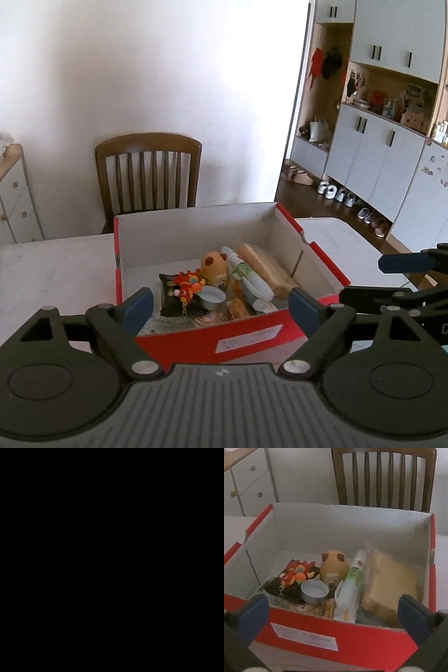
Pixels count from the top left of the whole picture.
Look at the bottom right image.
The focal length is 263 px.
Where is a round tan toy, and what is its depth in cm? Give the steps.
Location: (335, 566)
Opposite edges: (332, 586), (337, 550)
Size in pixels = √((337 - 332)² + (586 - 550)²) = 36 px
True size ≈ 5.1 cm
Distance from the camera = focal length · true size / size in pixels = 263 · 5.1 / 36 = 37.3 cm
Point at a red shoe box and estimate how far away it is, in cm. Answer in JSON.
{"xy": [358, 635], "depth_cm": 24.4}
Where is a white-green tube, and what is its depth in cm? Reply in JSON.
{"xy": [353, 578], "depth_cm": 32.9}
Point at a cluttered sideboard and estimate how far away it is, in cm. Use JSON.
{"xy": [241, 479], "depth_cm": 102.8}
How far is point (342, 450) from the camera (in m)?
1.082
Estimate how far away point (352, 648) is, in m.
0.268
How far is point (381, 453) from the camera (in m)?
1.081
